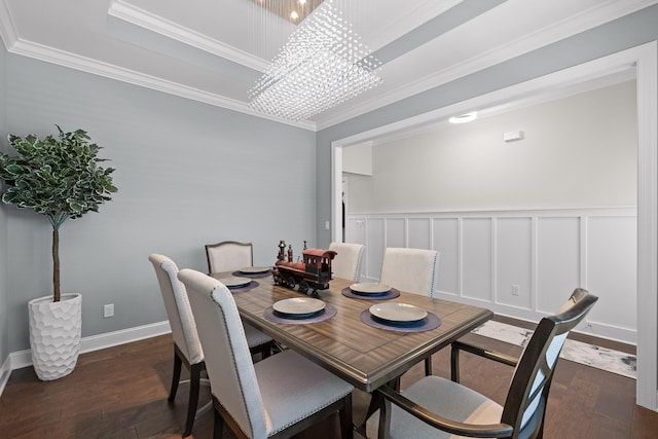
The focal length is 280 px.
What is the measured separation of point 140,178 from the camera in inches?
112

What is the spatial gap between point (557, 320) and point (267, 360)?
129 centimetres

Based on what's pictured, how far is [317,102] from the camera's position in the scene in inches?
93.8

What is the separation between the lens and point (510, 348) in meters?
2.67

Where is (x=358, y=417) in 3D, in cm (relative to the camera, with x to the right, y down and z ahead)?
(18, 122, 174)

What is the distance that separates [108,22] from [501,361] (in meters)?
3.39

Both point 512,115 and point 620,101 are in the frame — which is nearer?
point 620,101

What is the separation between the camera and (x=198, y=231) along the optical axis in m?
3.23

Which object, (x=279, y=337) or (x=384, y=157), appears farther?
(x=384, y=157)

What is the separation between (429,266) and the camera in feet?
6.64

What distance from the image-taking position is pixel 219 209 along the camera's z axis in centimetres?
338

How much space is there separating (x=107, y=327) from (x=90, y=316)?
0.59 ft

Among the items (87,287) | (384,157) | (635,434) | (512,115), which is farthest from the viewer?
(384,157)

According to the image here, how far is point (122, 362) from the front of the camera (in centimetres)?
241

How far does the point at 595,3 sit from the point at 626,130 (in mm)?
1614

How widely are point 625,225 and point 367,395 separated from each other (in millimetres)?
3031

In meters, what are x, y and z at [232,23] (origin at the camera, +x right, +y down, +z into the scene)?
(-0.81, -1.65, 2.39)

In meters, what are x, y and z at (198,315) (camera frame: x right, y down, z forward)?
(-0.51, 0.37, 1.11)

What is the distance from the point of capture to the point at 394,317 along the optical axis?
1283 millimetres

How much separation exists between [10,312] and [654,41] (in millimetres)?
4996

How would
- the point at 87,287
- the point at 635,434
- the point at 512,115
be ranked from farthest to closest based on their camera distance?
the point at 512,115 → the point at 87,287 → the point at 635,434

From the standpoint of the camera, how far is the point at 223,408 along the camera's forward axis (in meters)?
1.20
